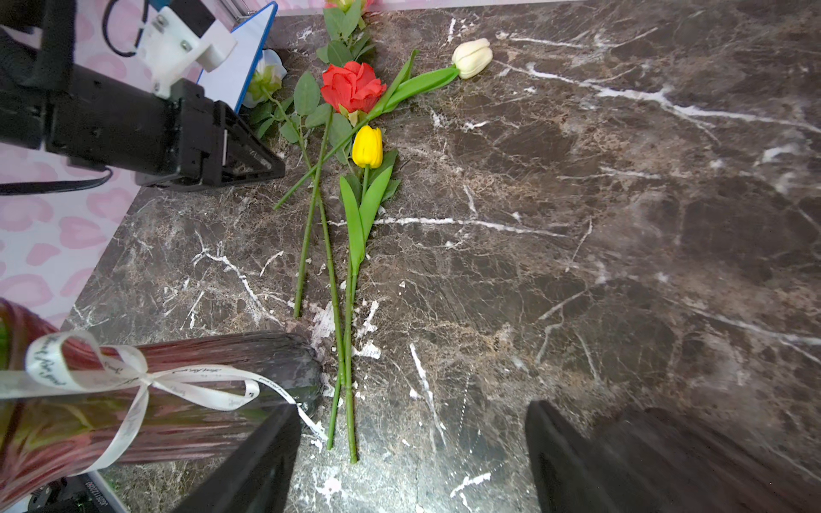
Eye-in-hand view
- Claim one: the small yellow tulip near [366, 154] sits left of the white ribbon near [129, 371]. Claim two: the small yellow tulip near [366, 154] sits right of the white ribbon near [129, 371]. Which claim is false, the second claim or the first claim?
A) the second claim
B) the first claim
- B
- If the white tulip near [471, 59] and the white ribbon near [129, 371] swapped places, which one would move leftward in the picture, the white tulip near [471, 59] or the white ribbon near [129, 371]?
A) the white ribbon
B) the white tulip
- B
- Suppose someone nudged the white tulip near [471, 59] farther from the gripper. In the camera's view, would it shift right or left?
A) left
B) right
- B
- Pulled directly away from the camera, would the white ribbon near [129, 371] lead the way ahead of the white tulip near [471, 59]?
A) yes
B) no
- B
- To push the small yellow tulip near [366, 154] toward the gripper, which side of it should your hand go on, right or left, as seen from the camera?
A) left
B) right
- A
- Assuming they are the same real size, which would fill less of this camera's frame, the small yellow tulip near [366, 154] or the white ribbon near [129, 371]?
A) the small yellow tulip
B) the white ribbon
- A
